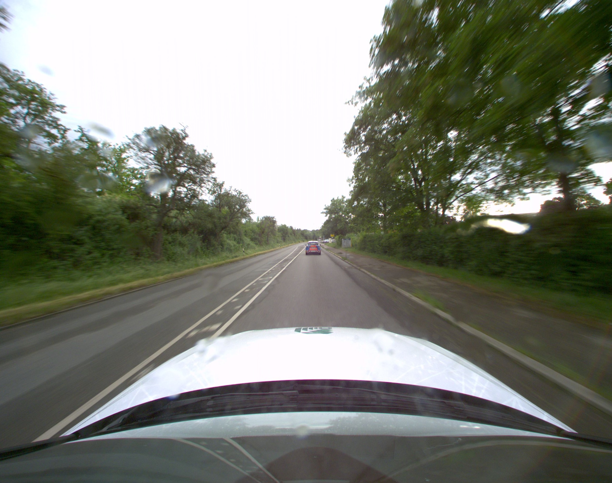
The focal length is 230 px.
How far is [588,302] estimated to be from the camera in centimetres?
439

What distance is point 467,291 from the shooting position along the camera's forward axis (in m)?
6.22

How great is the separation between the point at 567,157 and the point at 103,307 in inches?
564

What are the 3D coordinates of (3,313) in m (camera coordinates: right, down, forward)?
(-6.71, 1.59, 5.01)

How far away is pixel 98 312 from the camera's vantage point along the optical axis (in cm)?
557

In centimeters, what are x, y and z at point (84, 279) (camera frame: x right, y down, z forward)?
(-949, 163, 963)

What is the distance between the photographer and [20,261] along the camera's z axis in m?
9.12

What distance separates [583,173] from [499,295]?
491 centimetres

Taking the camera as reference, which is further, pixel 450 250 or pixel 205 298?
pixel 450 250

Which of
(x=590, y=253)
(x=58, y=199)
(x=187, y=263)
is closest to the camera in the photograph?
(x=590, y=253)

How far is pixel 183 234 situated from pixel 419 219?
21.5 meters

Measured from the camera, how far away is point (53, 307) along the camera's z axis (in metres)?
5.58

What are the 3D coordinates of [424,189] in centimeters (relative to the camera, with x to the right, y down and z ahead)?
(423, -186, 849)

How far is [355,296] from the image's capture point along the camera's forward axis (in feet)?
20.4

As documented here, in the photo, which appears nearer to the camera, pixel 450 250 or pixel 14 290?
pixel 14 290

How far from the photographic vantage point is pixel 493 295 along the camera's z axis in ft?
19.1

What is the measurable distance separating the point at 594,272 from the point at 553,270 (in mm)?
847

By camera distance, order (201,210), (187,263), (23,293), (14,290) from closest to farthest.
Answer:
(23,293) < (14,290) < (187,263) < (201,210)

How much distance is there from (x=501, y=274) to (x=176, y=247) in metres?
20.4

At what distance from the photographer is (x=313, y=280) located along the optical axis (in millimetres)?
8710

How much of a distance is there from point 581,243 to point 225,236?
33.6m

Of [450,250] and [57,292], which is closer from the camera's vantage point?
[57,292]

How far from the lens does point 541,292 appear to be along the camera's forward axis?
5.28 meters
